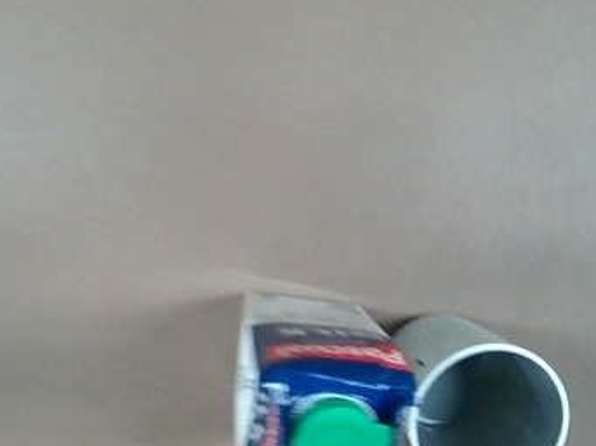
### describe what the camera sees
A blue and white milk carton with a green cap sits next to a grey, open-ended cylinder on a plain greyish-beige surface.

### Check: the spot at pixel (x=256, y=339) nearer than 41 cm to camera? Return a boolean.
true

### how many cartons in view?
Just one

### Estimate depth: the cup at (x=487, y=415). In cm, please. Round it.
42 cm

